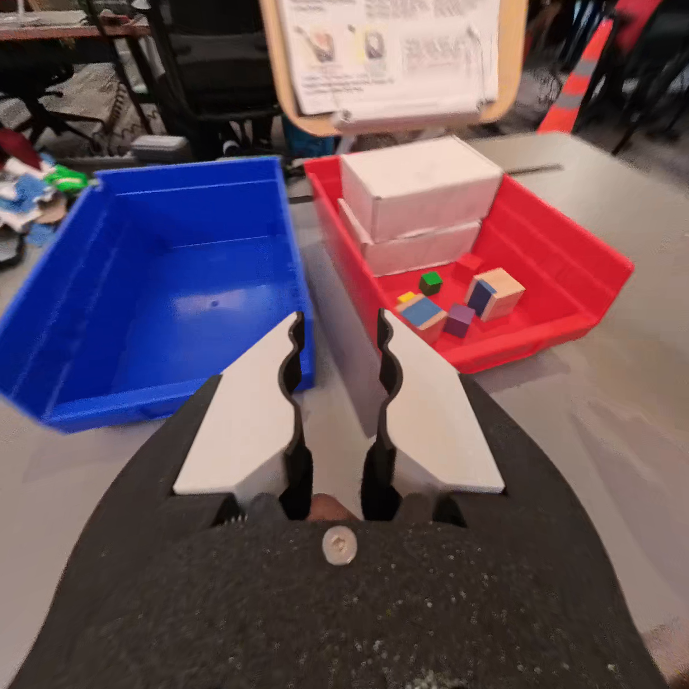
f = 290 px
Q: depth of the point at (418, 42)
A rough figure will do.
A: Roughly 37 centimetres.
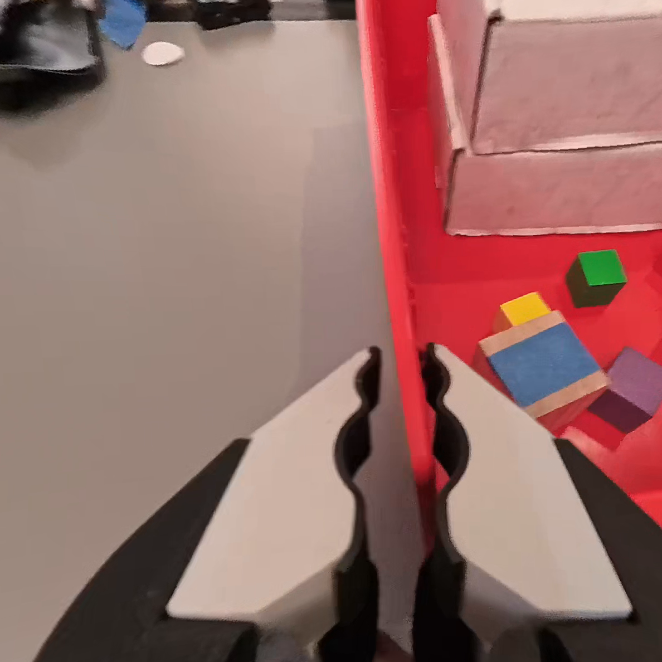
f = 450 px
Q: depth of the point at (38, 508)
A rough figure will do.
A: Roughly 20 centimetres.
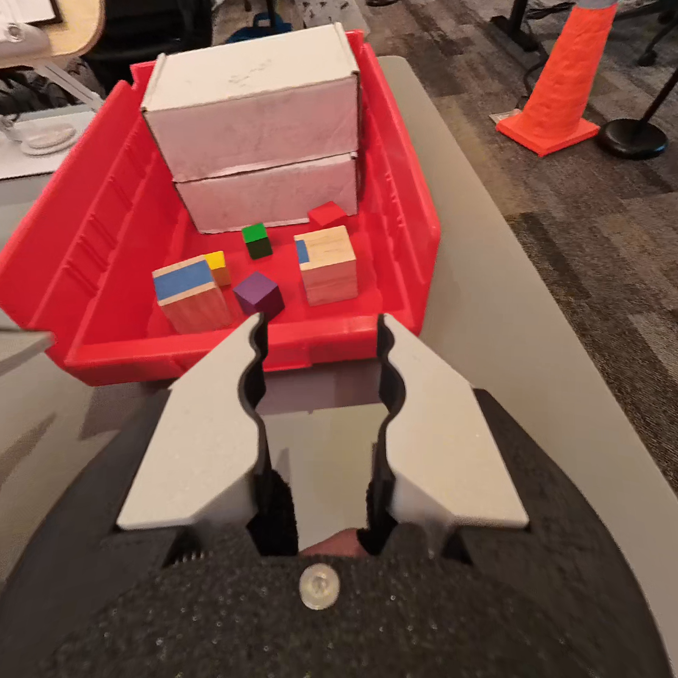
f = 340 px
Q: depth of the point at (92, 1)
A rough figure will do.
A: Roughly 32 centimetres.
